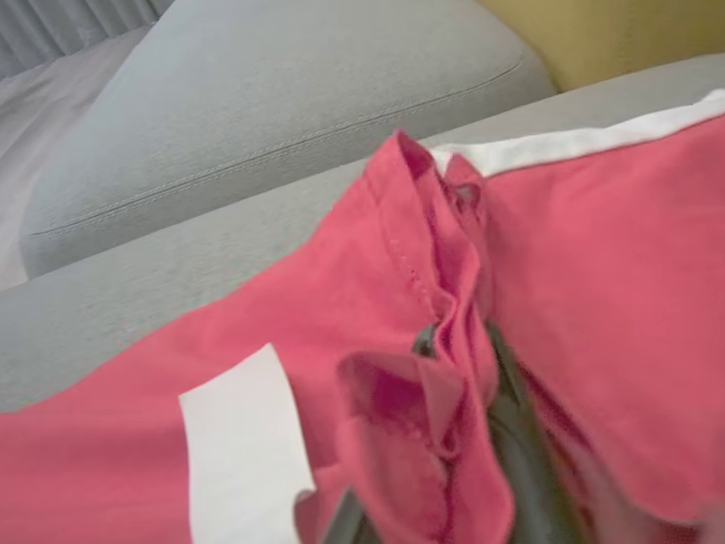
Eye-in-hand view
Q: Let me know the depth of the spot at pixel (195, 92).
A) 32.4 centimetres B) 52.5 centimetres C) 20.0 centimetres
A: B) 52.5 centimetres
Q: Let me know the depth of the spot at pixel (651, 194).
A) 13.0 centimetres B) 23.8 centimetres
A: A) 13.0 centimetres
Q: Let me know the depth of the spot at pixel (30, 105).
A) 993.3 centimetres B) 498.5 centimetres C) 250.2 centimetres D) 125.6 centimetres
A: C) 250.2 centimetres
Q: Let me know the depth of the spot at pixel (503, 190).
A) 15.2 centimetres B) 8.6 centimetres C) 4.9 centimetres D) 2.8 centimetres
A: A) 15.2 centimetres
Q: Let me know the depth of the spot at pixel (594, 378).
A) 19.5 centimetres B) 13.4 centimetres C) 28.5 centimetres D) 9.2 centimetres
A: D) 9.2 centimetres
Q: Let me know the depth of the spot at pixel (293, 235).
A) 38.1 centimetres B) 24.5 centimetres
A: B) 24.5 centimetres
